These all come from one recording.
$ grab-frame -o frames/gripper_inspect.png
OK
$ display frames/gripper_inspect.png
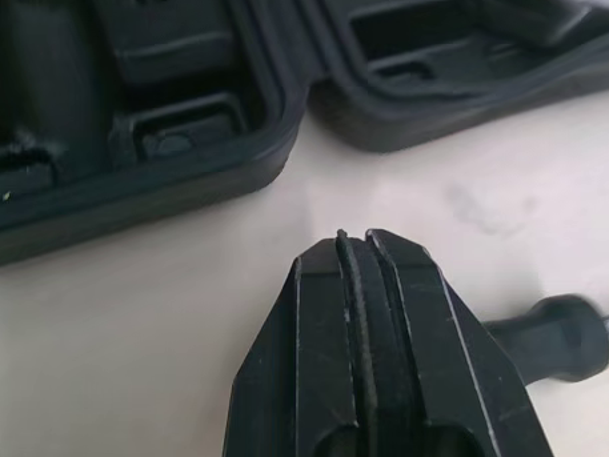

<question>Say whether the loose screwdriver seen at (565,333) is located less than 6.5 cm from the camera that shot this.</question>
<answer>No.</answer>
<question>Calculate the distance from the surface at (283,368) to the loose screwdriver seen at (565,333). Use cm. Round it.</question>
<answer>About 8 cm.</answer>
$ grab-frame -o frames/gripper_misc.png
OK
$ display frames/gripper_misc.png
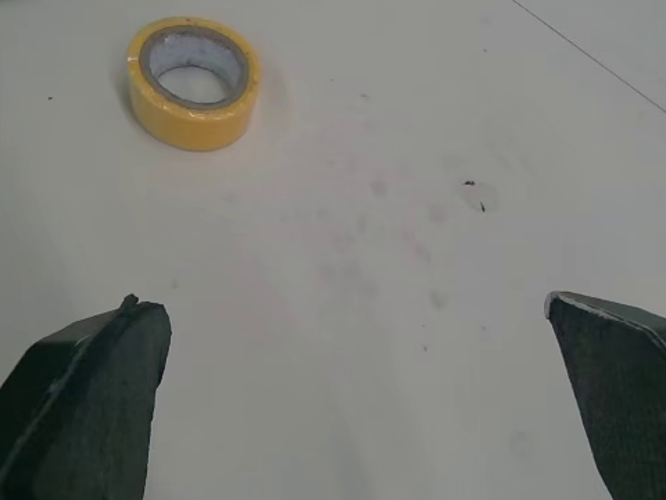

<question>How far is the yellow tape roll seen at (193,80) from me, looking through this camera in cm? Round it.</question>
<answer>About 20 cm.</answer>
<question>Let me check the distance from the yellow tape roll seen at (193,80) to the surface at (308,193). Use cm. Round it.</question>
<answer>About 6 cm.</answer>
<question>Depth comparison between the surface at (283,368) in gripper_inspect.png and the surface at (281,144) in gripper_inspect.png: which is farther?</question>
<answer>The surface at (281,144) in gripper_inspect.png.</answer>
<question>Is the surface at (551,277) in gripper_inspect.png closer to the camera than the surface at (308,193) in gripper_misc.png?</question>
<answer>Yes.</answer>
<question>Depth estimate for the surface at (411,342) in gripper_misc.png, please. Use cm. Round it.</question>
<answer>About 19 cm.</answer>
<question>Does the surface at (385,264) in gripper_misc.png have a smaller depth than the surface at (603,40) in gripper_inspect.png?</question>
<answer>No.</answer>
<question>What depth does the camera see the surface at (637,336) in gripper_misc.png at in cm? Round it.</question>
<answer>About 7 cm.</answer>
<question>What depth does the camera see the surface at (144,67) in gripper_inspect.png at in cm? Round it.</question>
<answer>About 13 cm.</answer>
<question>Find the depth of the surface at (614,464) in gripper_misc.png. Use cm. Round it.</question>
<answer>About 8 cm.</answer>
